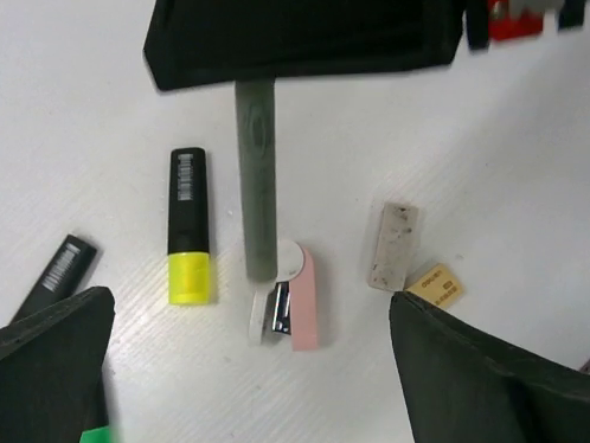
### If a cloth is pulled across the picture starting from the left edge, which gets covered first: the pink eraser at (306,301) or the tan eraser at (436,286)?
the pink eraser

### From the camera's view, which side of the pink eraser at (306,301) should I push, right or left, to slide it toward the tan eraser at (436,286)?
left

